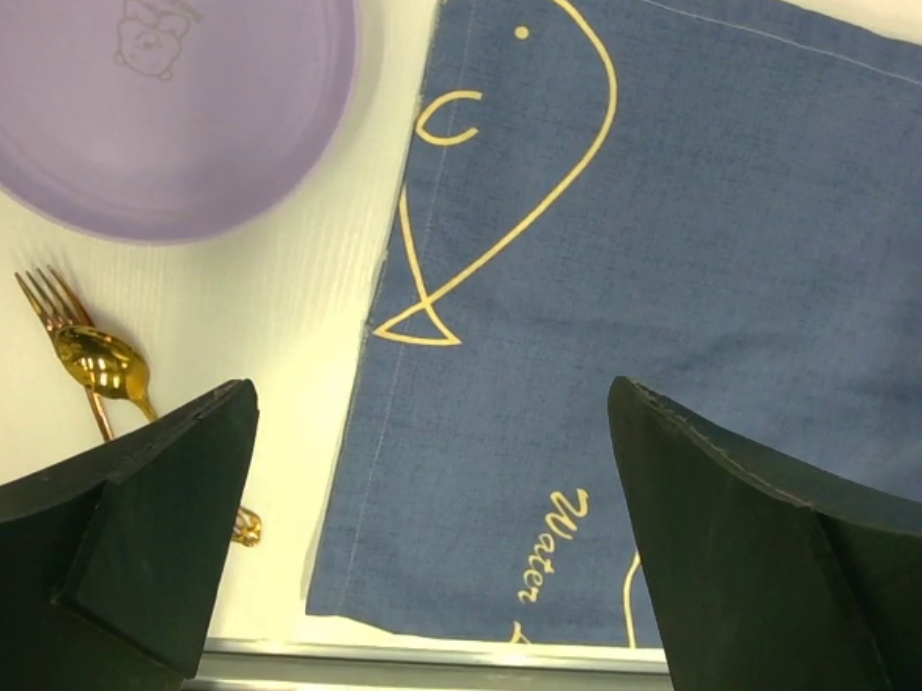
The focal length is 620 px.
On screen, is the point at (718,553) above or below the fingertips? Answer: below
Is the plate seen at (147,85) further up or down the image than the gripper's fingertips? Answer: up
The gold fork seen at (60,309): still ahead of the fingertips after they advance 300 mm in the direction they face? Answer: no
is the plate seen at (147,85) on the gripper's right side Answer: no
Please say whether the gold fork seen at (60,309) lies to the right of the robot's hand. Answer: no
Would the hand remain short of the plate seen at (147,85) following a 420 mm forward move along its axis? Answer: no
